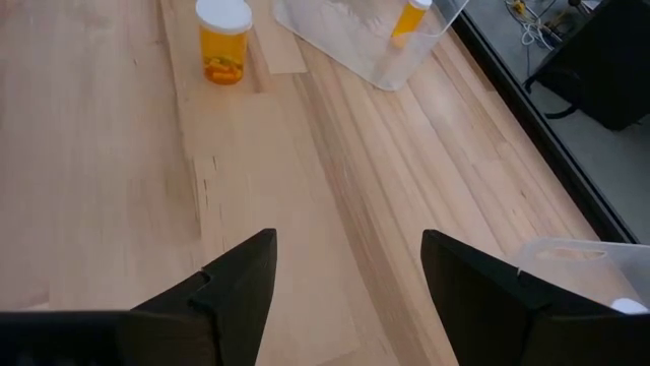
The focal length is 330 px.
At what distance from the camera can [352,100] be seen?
353mm

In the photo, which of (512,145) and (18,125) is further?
(512,145)

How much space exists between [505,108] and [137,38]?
0.43 metres

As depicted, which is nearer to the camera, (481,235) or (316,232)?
(316,232)

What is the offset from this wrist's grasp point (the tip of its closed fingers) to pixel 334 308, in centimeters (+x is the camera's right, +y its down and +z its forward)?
(-0.2, 7.1, 13.2)

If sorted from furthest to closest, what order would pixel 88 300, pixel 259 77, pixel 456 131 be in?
pixel 456 131 → pixel 259 77 → pixel 88 300

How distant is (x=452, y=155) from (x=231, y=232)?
9.50 inches

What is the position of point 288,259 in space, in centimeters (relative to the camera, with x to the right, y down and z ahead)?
(-2.6, 5.6, 25.0)

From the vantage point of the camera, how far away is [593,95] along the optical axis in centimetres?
184.6

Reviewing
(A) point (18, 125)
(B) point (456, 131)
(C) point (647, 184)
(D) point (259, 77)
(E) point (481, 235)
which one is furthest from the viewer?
(C) point (647, 184)

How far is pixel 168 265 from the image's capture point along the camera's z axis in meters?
0.23

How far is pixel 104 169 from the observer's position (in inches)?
9.76

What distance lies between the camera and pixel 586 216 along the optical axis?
14.06 inches

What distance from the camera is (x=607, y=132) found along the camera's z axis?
6.265ft

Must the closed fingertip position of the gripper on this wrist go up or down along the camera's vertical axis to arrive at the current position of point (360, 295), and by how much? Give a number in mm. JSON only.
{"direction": "down", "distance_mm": 65}

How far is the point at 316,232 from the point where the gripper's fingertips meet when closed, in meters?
0.16

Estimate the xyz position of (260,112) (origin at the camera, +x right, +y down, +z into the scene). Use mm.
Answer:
(-60, -70, 313)

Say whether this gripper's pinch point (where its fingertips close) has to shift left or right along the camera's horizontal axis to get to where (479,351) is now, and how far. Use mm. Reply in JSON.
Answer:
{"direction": "right", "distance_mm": 25}

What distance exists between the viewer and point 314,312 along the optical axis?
0.24 m

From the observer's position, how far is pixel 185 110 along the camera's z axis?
0.29 metres

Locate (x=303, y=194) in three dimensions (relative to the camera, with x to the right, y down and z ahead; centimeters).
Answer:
(-1.7, 0.7, 28.0)

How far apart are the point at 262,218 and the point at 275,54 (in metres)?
0.19

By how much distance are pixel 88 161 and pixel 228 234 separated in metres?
0.12

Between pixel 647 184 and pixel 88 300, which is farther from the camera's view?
pixel 647 184

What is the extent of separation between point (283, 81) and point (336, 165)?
10.9 cm

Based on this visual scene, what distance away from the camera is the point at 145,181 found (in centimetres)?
25.2

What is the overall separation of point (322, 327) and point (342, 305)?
22 millimetres
